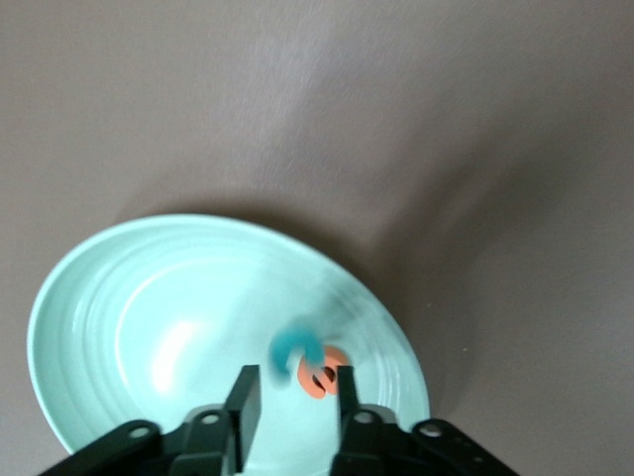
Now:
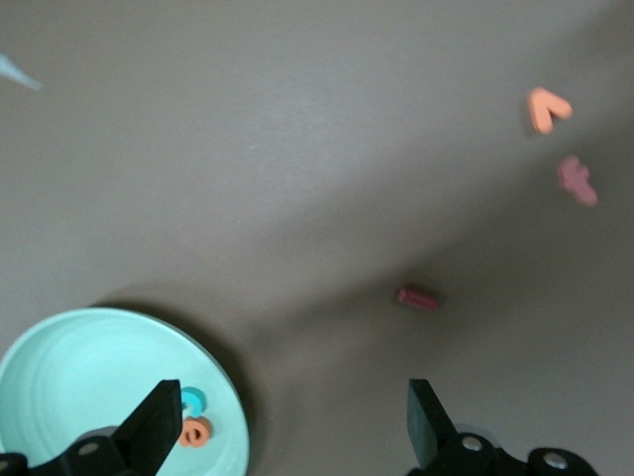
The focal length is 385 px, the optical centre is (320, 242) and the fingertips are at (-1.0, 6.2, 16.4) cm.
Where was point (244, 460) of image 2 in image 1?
[417, 382]
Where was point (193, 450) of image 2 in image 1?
[331, 397]
